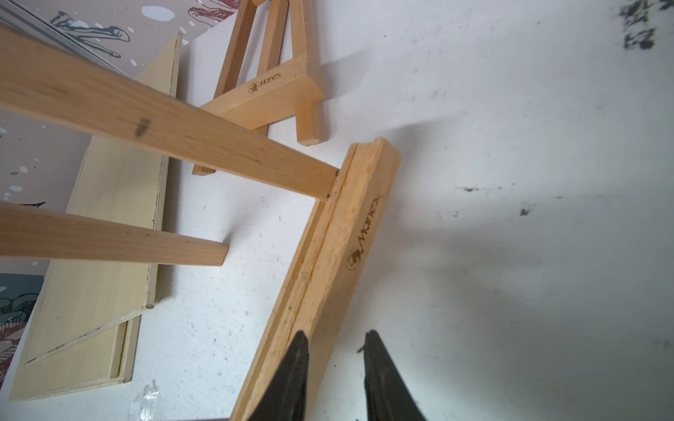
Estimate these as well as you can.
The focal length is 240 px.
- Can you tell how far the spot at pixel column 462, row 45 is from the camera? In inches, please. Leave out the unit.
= 6.8
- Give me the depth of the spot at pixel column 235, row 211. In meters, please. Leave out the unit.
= 0.242
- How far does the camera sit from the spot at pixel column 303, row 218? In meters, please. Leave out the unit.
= 0.196
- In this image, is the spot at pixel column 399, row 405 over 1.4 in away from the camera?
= yes
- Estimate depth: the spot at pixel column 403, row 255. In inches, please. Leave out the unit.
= 5.9
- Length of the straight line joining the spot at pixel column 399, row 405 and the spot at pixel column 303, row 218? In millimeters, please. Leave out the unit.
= 148
